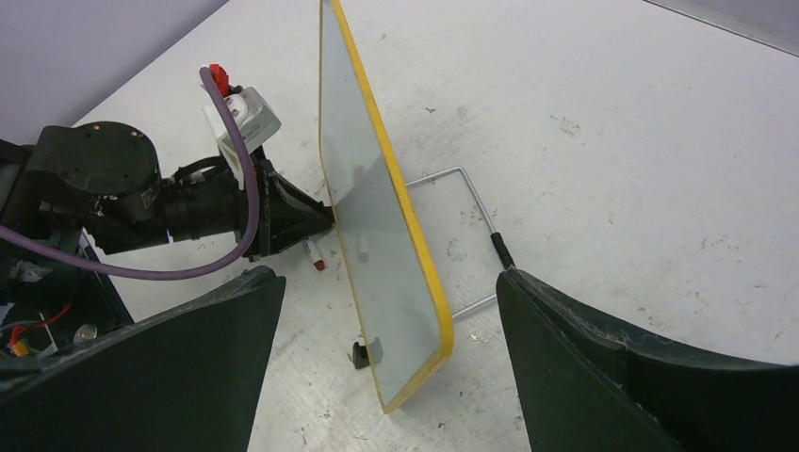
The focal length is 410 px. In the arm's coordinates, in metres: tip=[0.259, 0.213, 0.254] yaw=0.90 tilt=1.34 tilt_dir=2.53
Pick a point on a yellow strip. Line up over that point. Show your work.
Yellow strip: pixel (442, 353)
Spot straight below the gripper: (417, 316)
Error right in the image ≈ 0.013 m
Error up in the image ≈ -0.019 m
Image right, in the arm's axes = (cos(yaw), sin(yaw)) = (cos(0.90), sin(0.90)) = (0.622, 0.783)
Image up, in the arm's axes = (-sin(yaw), cos(yaw)) = (-0.783, 0.622)
Move = error right × image right + error up × image up = 0.013 × (0.622, 0.783) + (-0.019) × (-0.783, 0.622) = (0.023, -0.002) m
Target = tip + move = (0.259, 0.213) + (0.023, -0.002) = (0.282, 0.211) m
Length of the move = √(0.023² + (-0.002)²) = 0.023 m
Lined up before moving (within 0.02 m)? 0.023 ≥ 0.02, so no
